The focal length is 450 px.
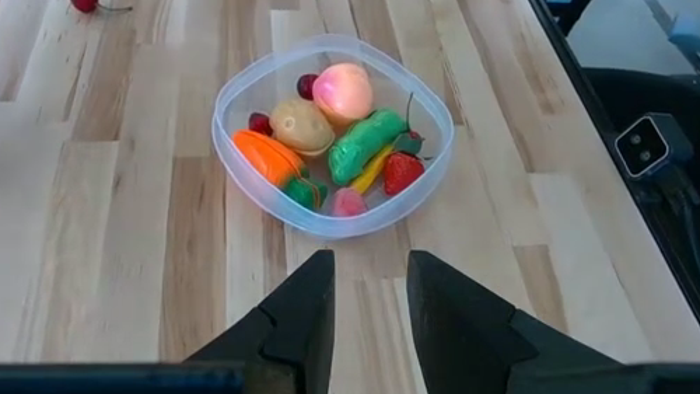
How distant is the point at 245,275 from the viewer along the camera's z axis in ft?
1.081

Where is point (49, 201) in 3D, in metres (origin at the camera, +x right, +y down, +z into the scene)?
(-0.228, 0.003, 0.336)

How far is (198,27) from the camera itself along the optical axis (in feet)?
1.516

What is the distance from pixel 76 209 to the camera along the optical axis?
336mm

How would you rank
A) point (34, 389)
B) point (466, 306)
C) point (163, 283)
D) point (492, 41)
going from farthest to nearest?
point (492, 41)
point (163, 283)
point (466, 306)
point (34, 389)

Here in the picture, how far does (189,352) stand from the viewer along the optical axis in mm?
296

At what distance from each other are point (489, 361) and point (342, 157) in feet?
0.957

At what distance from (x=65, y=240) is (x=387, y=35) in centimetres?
37.0

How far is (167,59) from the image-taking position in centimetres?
43.1

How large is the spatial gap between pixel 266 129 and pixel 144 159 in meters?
0.103

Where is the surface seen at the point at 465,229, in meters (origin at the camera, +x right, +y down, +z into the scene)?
(0.096, 0.027, 0.380)

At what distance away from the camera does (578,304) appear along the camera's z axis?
358 mm

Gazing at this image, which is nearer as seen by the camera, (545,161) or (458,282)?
(458,282)

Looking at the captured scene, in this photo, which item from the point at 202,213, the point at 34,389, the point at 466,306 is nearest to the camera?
the point at 34,389

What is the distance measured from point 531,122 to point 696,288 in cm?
19.9

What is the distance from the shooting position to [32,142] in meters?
0.361

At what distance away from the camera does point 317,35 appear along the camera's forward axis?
0.483m

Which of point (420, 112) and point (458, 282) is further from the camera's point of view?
point (420, 112)

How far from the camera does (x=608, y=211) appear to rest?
412mm

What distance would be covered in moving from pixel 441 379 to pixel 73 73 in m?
0.444

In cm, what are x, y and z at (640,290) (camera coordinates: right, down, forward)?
(23.6, 7.6, 37.2)

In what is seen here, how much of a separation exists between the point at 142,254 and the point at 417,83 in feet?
0.935

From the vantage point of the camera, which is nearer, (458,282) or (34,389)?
(34,389)
